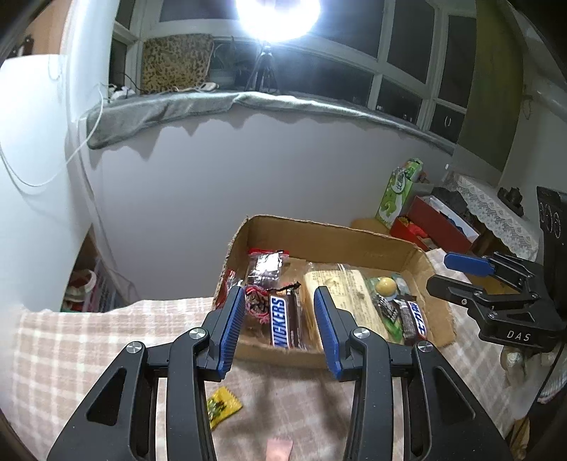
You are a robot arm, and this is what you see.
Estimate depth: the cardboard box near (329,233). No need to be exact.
29 centimeters
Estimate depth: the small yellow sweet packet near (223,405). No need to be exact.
15 centimeters
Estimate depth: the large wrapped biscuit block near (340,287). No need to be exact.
23 centimeters
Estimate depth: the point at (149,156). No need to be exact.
47 centimeters
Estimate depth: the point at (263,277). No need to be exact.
23 centimeters
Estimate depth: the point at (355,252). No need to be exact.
30 centimeters
